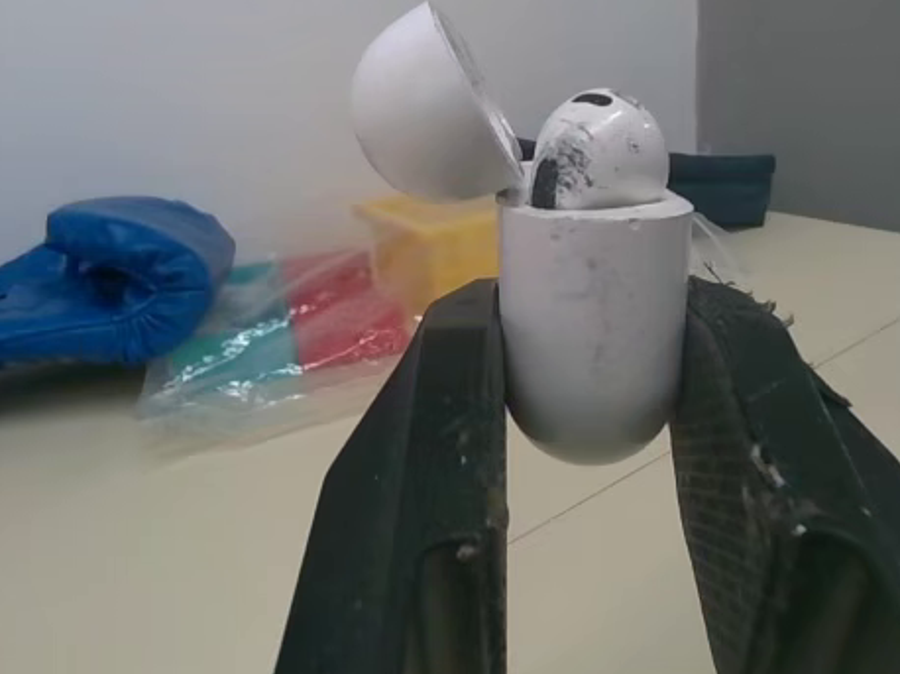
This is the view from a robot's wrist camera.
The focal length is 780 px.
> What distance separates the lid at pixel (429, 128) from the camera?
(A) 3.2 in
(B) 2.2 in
(A) 3.2 in
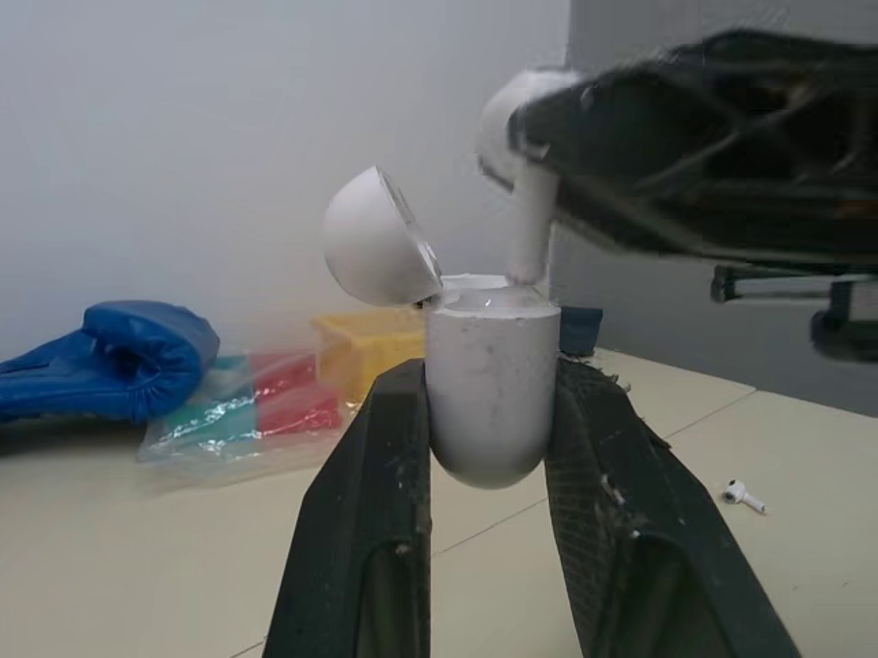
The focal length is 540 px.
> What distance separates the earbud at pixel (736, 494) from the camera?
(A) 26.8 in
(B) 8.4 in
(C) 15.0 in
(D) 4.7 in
(C) 15.0 in
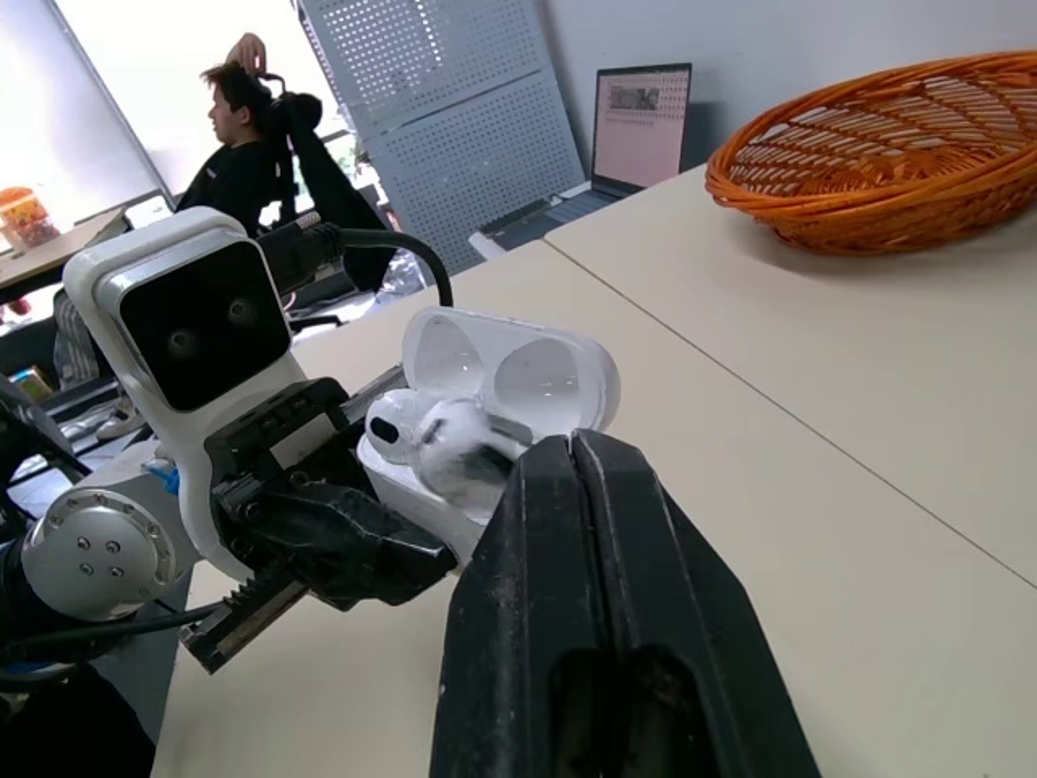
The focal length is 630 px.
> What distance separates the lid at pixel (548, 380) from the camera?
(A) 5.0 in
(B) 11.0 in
(A) 5.0 in
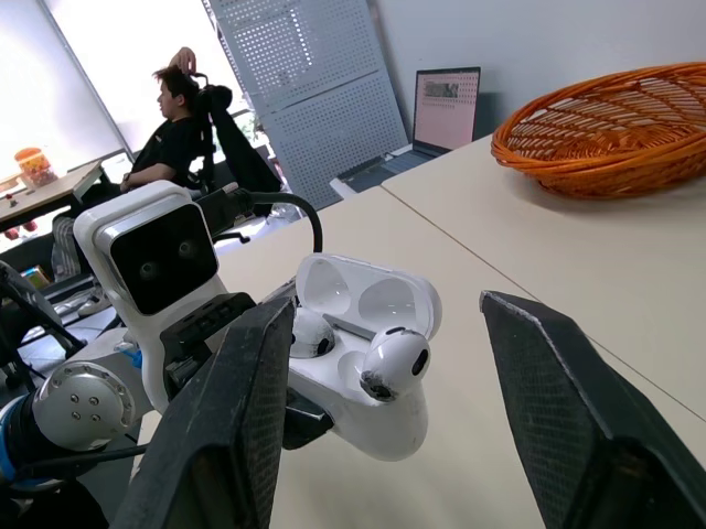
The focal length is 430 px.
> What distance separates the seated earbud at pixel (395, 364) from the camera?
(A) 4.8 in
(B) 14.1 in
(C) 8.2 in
(A) 4.8 in
